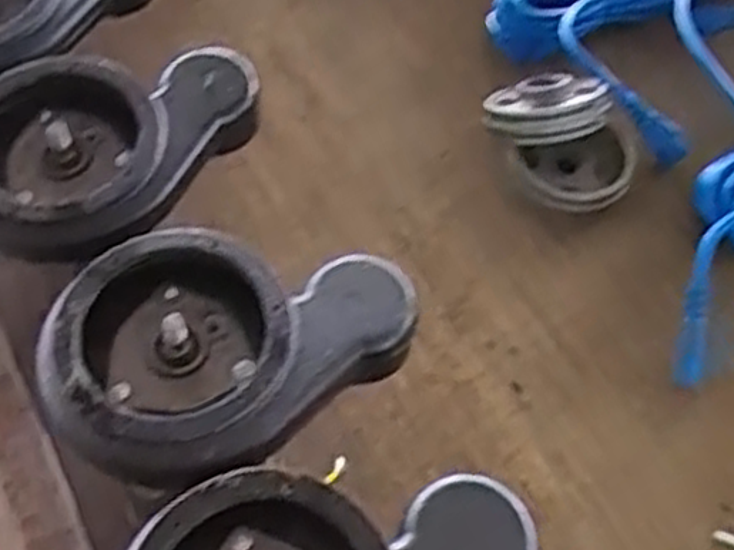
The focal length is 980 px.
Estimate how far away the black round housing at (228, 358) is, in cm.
46.6
